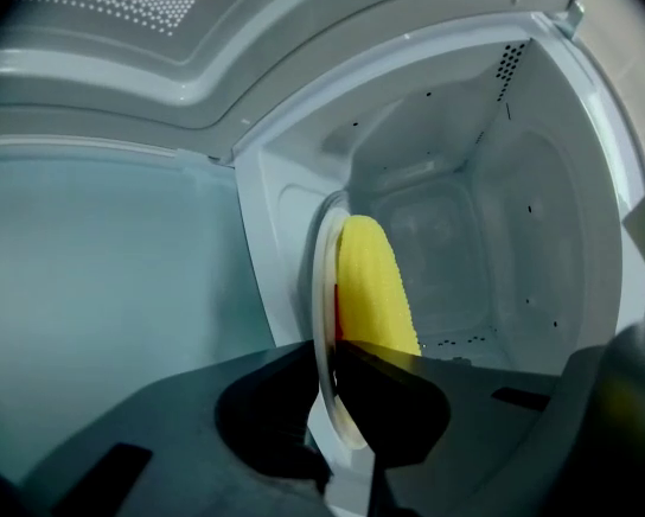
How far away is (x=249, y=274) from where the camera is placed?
132 millimetres

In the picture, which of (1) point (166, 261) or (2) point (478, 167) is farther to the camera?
(2) point (478, 167)

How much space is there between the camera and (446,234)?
24.1cm

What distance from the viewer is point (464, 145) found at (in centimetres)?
14.9

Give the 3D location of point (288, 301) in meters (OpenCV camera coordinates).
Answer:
(-0.021, 0.027, 0.109)

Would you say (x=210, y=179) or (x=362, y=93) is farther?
(x=210, y=179)

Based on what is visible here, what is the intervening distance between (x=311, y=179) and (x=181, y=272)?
11.9cm

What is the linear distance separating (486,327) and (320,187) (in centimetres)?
32.7

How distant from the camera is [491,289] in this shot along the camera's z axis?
0.689ft

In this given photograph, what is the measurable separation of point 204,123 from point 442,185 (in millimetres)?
295

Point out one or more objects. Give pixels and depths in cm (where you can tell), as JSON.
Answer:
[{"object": "white plate", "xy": [323, 311]}, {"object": "microwave", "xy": [461, 217], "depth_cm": 22.6}, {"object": "corn", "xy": [374, 288]}]

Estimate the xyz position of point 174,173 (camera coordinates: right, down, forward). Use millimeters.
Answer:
(-96, -54, 91)

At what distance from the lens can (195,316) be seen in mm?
92

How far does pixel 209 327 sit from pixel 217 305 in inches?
0.60

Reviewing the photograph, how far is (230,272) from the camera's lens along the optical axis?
0.12 m

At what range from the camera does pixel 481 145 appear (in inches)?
5.31

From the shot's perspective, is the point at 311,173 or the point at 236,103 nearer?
the point at 236,103

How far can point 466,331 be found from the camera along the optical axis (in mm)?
231
